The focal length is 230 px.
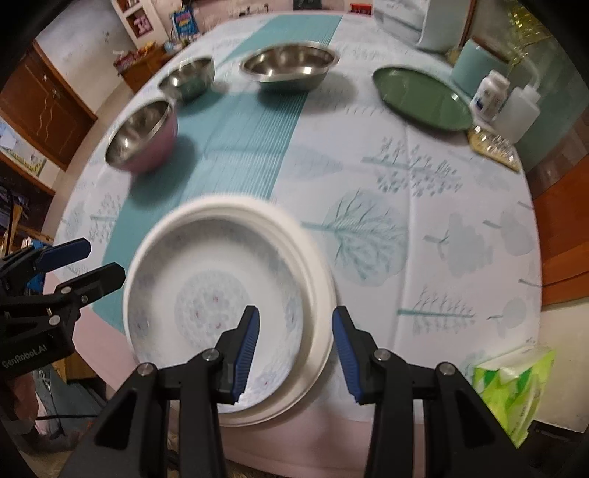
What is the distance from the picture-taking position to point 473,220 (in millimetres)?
202

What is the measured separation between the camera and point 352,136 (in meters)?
0.247

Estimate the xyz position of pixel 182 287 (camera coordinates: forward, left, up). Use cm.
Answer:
(21.1, 11.7, -3.5)

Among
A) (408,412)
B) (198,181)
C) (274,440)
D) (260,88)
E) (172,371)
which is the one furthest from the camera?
(260,88)

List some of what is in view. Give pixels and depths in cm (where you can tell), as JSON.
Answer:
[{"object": "pink steel bowl", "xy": [141, 136], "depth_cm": 25.1}, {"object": "patterned white plate", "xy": [217, 305], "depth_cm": 20.4}, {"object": "teal container", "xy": [471, 62]}, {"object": "small steel bowl", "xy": [187, 77]}, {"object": "green tissue pack", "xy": [511, 389]}, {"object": "wide steel bowl", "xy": [291, 68], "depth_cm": 29.2}]

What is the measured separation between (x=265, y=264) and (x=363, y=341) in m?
0.137

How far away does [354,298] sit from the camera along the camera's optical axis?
19.6 cm

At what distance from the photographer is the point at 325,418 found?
0.167m

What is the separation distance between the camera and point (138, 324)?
0.623 ft

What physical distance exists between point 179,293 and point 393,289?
21.2 centimetres

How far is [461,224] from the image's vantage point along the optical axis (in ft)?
0.665

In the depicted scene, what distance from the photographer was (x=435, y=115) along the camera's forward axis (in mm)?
245

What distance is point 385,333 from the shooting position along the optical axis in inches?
7.24

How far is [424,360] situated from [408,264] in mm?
97

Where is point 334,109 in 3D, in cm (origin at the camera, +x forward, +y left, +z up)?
(26.4, -5.4, 20.1)

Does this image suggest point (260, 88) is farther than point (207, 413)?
Yes

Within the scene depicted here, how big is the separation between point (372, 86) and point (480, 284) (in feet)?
1.081

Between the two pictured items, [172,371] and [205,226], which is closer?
[172,371]
